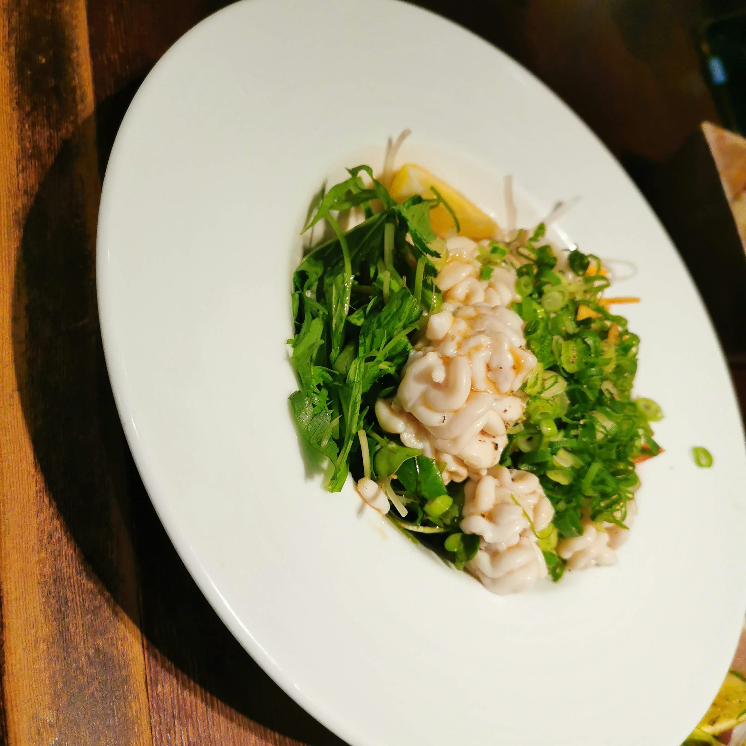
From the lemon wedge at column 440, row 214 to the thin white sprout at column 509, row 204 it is 41 millimeters.
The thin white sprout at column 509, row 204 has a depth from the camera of 299 millimeters.
